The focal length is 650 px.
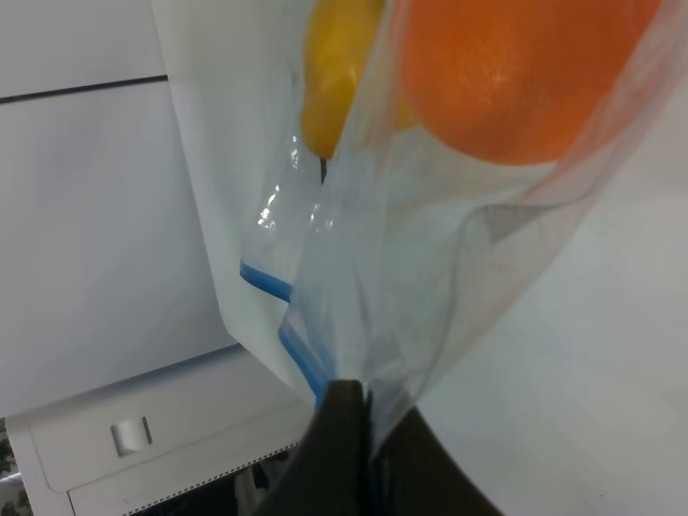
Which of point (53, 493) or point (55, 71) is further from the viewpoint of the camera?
point (53, 493)

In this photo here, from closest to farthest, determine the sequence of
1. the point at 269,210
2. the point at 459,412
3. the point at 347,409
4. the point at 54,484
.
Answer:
1. the point at 347,409
2. the point at 459,412
3. the point at 269,210
4. the point at 54,484

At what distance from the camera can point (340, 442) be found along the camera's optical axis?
0.09 metres

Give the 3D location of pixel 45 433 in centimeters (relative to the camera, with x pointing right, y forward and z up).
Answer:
(-60.5, 133.2, -35.2)

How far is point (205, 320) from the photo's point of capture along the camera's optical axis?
962mm

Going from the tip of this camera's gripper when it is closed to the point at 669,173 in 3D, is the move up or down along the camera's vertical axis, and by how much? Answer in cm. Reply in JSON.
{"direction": "up", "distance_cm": 6.1}

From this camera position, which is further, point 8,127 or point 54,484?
point 54,484

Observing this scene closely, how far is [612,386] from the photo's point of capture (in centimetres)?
29.8

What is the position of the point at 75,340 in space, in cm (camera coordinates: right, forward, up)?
(-36.0, 87.9, -10.8)

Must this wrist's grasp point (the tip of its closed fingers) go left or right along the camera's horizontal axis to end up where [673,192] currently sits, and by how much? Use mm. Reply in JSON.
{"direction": "right", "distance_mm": 119}

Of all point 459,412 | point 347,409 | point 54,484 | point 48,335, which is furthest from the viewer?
point 54,484

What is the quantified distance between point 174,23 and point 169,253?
310 millimetres

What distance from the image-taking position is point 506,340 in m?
0.35

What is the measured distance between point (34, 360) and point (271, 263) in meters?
0.40

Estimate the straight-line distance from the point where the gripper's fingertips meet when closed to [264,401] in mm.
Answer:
1489

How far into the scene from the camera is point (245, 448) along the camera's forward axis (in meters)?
1.57

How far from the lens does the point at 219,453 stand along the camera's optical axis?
60.78 inches

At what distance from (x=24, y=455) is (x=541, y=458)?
125.8 centimetres

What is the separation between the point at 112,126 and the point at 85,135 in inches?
1.34

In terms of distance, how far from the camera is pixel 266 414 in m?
1.57

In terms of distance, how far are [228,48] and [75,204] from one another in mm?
332

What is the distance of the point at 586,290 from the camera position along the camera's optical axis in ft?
0.97

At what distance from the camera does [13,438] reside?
51.39 inches

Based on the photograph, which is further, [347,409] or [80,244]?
[80,244]

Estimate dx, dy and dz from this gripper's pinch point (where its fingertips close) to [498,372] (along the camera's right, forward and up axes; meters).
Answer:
(0.082, 0.245, -0.033)

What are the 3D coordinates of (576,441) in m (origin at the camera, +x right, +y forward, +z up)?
(0.114, 0.326, -0.090)

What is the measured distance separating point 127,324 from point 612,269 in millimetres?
757
